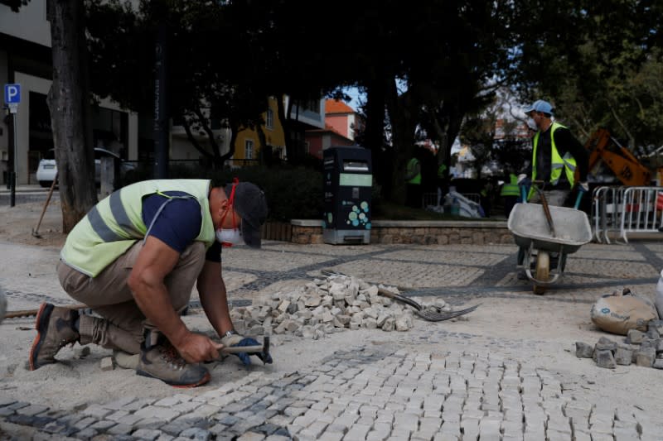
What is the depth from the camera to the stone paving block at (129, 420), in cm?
249.8
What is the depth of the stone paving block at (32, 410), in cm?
259.0
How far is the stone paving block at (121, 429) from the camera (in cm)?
239.6
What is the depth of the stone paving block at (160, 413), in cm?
258.8
